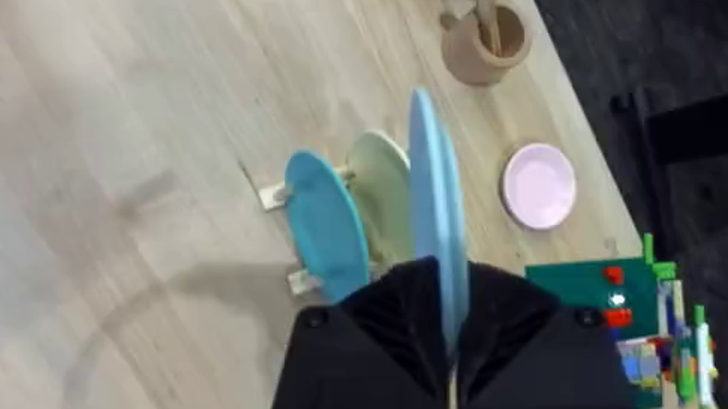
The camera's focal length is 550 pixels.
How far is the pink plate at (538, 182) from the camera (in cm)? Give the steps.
Physical span ~ 7.9 cm
Opposite edges: (539, 144), (539, 228)
Span in the image = 228 - 144 = 84 px
Distance from the camera = focal length * physical span / span in the image = 550 * 7.9 / 84 = 51.7 cm
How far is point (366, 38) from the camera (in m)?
0.462
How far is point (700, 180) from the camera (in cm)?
179.5
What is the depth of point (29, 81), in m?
0.366
